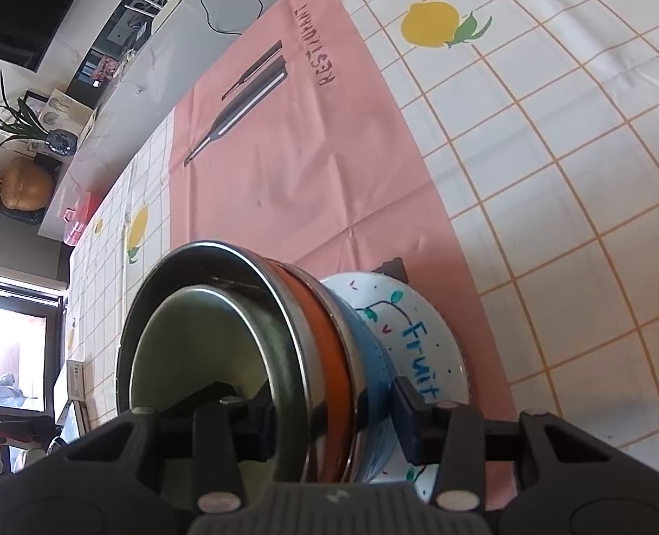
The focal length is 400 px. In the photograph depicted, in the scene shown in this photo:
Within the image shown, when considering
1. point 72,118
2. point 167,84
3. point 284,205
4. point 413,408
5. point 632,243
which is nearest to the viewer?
point 413,408

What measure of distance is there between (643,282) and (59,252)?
2884 mm

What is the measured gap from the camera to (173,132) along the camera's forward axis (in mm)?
522

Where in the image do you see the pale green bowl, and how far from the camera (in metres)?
(195, 358), 0.165 metres

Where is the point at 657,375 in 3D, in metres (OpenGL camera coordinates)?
(0.144, -0.045, -0.130)

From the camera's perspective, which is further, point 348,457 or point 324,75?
point 324,75

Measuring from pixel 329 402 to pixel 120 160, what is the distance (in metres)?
2.06

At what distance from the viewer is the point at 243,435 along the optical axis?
9.0 cm

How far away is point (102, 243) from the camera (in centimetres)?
62.3

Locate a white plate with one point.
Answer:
(417, 325)

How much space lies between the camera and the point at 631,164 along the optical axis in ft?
0.52

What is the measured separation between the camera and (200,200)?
41.0 centimetres

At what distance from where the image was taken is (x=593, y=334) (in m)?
0.16

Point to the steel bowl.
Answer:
(238,266)

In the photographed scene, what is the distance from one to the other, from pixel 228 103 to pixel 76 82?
1764 mm

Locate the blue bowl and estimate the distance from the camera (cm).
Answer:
(374, 369), 13.4 cm

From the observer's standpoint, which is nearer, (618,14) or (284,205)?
(618,14)

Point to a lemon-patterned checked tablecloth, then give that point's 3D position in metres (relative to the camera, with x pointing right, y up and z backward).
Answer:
(590, 141), at (0.136, 0.068, -0.174)

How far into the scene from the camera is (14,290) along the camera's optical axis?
2062 millimetres

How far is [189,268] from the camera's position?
0.15m

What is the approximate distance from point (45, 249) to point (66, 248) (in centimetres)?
16.1

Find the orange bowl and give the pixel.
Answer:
(317, 320)

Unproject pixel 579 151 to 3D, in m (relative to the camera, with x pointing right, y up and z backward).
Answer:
(0.130, 0.063, -0.178)
